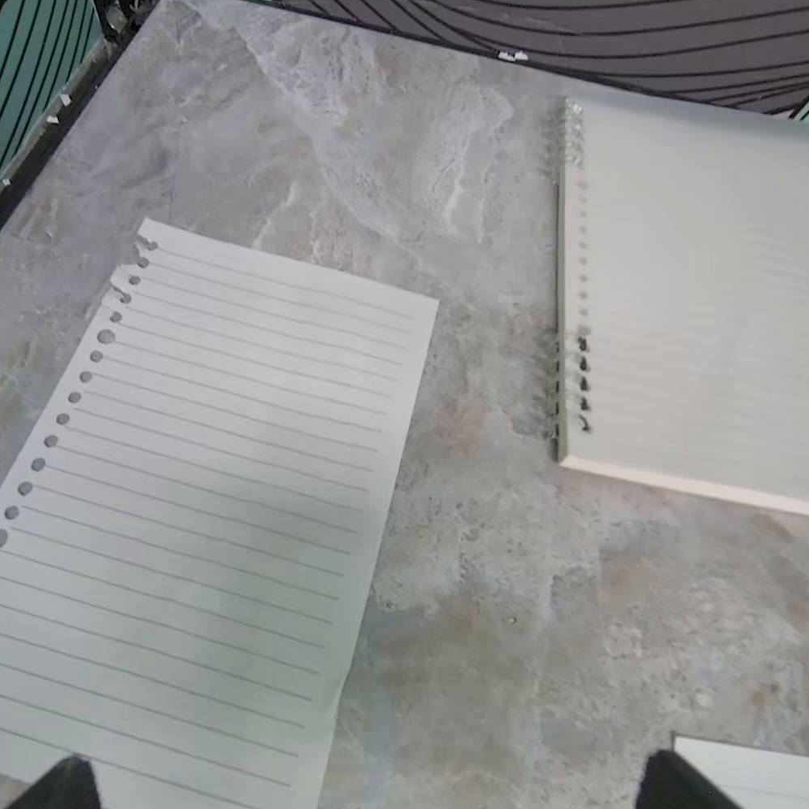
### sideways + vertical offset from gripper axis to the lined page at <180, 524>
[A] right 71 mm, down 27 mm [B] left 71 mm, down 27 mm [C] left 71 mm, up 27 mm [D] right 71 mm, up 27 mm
B

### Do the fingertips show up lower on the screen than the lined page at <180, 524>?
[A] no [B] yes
B

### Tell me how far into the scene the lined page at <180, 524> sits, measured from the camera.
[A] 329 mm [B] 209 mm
B

